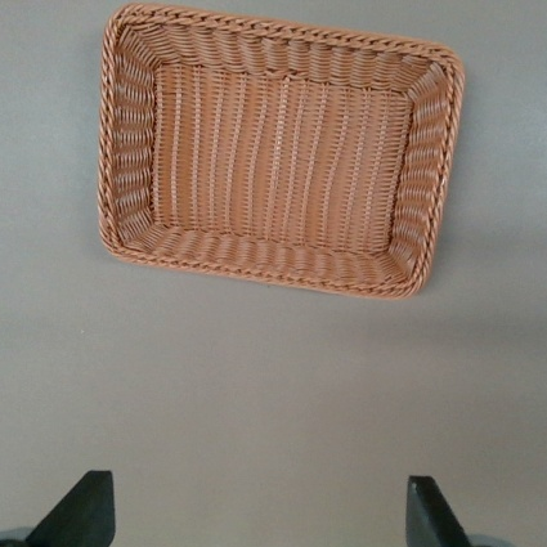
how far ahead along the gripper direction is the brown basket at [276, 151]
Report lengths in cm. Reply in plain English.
39.6 cm forward.

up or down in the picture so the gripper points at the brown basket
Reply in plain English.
Head up to aim at the brown basket.

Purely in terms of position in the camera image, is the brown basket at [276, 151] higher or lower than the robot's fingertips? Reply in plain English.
In the camera image, the brown basket at [276, 151] appears higher than the robot's fingertips.

